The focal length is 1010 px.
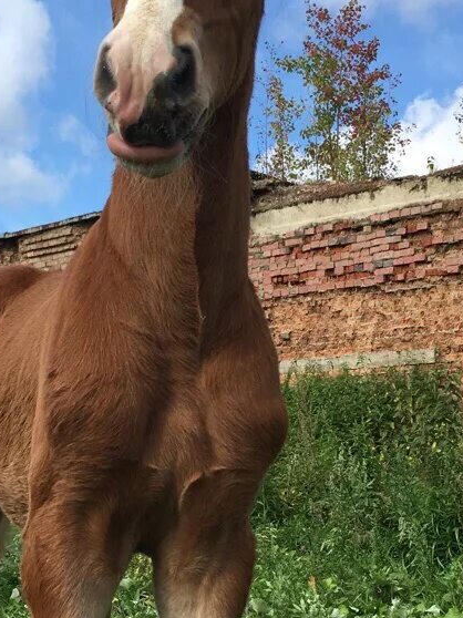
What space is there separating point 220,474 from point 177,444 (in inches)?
4.9

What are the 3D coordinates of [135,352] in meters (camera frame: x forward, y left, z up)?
(2.34, 0.22, -0.10)

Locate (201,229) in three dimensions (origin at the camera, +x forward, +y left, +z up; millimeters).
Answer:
(2463, 74, 185)

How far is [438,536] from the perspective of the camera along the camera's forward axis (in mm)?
8193

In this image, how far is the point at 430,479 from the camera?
30.6ft

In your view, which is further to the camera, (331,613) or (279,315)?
(279,315)

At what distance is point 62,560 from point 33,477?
23cm

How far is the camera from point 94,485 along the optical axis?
7.44 ft

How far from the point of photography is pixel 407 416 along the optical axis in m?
10.5

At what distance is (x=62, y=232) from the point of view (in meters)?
16.4

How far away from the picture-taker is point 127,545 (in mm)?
2370

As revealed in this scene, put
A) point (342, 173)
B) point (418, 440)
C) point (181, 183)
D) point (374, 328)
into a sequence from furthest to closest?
1. point (342, 173)
2. point (374, 328)
3. point (418, 440)
4. point (181, 183)

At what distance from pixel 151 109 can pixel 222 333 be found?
0.64 meters

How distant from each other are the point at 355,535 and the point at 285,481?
4.26ft

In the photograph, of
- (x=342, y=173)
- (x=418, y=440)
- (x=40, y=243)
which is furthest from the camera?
(x=342, y=173)

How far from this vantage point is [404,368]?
11235mm

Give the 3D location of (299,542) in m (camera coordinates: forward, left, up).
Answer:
(8.32, -0.57, -1.94)

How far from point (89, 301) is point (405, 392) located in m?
8.59

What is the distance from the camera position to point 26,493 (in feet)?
9.79

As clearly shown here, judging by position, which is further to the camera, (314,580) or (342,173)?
(342,173)

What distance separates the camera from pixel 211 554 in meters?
2.39

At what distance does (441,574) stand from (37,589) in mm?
5734

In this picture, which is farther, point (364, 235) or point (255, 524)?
point (364, 235)
